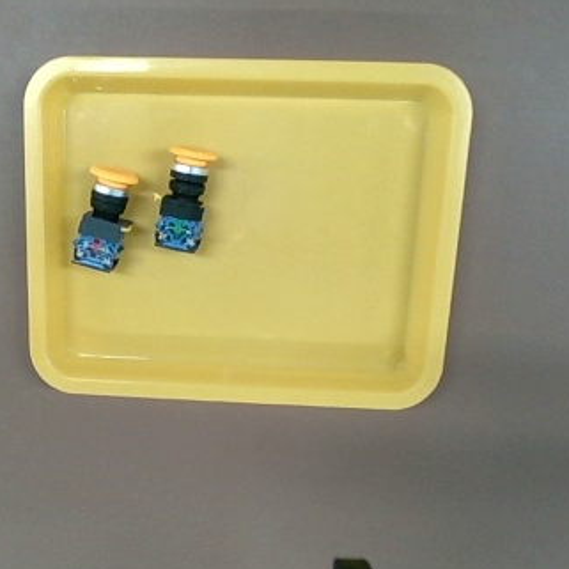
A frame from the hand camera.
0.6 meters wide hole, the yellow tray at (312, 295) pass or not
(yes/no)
Yes.
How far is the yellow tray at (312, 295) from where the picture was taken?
Depth: 566 millimeters.
